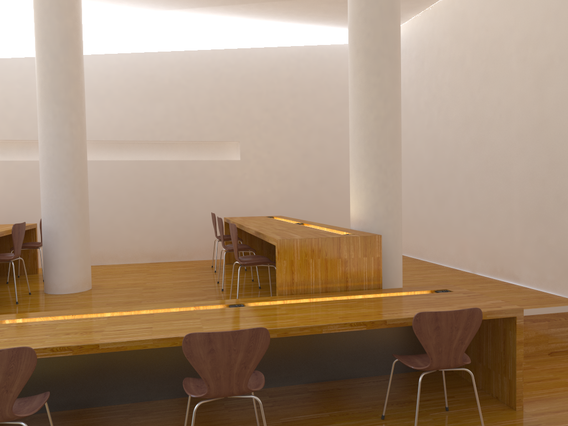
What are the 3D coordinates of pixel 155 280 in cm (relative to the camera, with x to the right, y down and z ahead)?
(-138, 73, 525)

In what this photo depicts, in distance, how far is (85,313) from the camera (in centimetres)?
290

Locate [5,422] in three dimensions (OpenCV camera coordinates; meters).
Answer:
(-1.16, 0.88, 2.06)

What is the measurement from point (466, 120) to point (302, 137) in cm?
240

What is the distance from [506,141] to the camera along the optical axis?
4805 millimetres

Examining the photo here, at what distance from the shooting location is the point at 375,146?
3910 millimetres

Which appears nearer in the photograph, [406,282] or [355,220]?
[355,220]

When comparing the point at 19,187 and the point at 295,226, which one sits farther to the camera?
the point at 19,187

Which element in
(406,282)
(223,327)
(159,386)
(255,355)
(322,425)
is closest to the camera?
(255,355)

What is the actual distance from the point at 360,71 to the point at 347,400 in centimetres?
247

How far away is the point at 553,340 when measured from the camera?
3818mm

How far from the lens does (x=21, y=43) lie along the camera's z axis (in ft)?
20.7

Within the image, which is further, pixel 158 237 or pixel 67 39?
pixel 158 237

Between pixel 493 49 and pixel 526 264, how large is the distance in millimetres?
2170

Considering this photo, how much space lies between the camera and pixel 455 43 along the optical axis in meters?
5.60

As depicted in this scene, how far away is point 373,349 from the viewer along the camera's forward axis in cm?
343

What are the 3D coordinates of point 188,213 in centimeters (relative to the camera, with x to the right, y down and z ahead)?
(-131, 1, 675)

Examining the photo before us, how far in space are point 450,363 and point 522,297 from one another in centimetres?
201

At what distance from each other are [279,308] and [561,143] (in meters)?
2.89

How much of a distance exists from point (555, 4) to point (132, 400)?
177 inches

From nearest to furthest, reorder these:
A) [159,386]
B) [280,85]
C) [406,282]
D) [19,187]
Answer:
[159,386] → [406,282] → [19,187] → [280,85]

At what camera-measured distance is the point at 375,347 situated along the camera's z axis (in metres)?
3.43

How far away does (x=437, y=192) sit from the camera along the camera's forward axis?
19.8 ft
